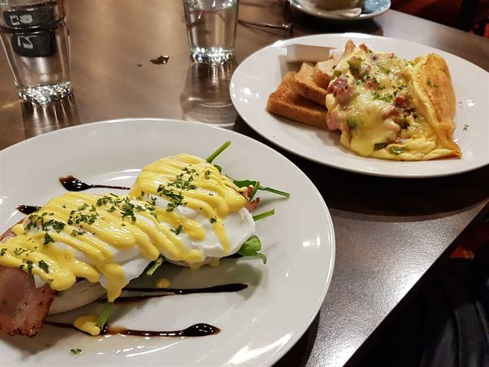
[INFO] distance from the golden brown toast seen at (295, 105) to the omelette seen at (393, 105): 4 inches
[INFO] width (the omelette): 5 inches
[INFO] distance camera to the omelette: 28 inches
